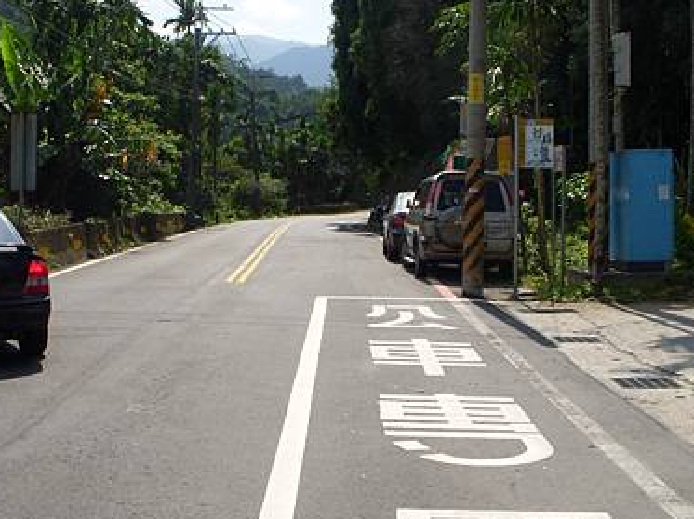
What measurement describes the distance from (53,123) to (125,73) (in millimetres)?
10311

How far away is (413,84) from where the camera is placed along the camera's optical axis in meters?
42.6

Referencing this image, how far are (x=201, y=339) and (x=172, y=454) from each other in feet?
16.4

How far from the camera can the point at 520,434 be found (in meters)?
7.49

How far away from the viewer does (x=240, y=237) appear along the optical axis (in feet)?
121

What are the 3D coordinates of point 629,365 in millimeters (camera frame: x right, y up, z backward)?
(2809, -1049, -10832)

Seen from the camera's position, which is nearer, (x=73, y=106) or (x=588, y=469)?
(x=588, y=469)

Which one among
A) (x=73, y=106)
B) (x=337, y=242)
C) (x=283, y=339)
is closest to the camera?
(x=283, y=339)

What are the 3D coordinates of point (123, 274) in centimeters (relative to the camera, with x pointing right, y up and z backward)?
(-433, -29, -2055)

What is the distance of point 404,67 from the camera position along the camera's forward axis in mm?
42636

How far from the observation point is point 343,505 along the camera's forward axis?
224 inches

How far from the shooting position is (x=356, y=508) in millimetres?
5626

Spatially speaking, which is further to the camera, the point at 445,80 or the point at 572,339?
the point at 445,80

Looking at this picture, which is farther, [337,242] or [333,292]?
[337,242]

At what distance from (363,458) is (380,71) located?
124ft

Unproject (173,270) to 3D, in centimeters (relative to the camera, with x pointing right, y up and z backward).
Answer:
(-348, -22, -2138)

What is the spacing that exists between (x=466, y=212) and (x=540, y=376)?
305 inches

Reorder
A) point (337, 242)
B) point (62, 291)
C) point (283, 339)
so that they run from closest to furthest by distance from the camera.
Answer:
point (283, 339)
point (62, 291)
point (337, 242)

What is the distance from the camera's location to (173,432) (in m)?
7.27

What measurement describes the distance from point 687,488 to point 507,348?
5.22 meters

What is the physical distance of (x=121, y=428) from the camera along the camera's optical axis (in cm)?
735

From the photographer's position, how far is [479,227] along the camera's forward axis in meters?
17.2

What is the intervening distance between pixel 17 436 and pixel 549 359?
18.8 feet
